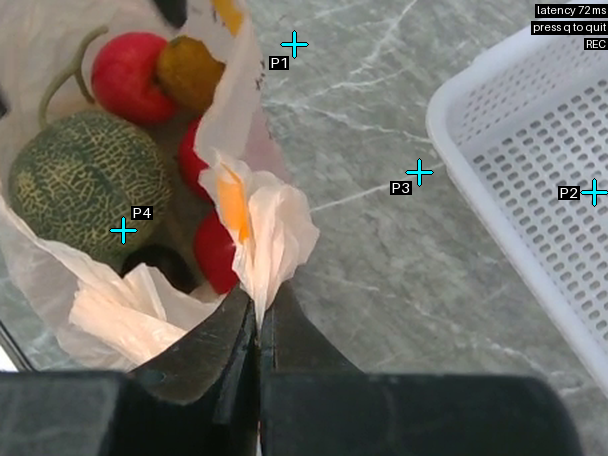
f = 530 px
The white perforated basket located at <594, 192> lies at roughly 468 millimeters from the camera.
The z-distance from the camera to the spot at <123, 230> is 369 millimeters.
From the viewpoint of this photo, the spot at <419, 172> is 474 millimeters away.
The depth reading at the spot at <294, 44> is 500 millimeters.
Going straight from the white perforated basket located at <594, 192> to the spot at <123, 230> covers 398 millimeters.
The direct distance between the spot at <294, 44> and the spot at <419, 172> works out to 172 millimeters.
